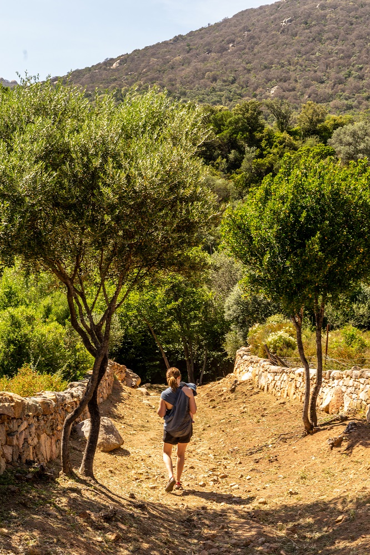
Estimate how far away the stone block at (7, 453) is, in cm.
685.9
